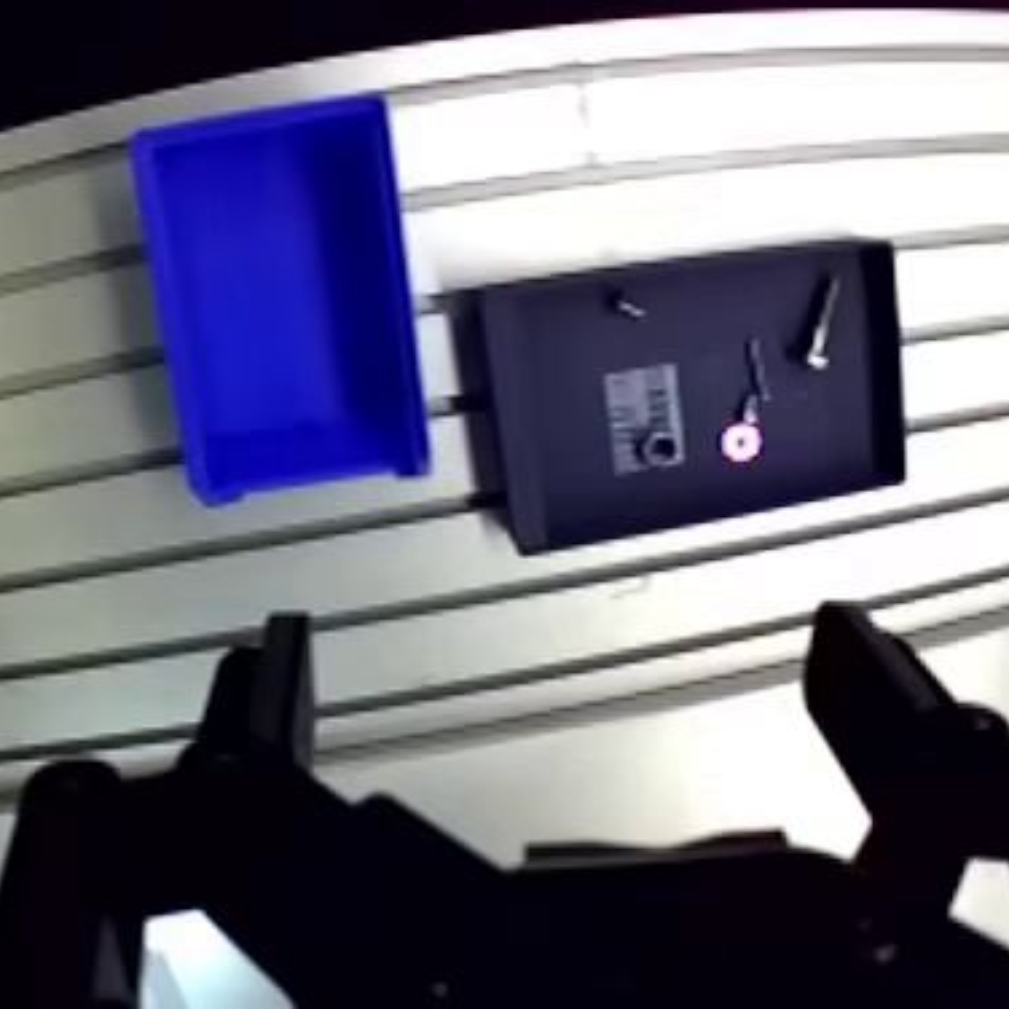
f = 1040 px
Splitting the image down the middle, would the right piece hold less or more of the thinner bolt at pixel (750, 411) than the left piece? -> more
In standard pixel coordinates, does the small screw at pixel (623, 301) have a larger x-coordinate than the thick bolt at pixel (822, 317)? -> no
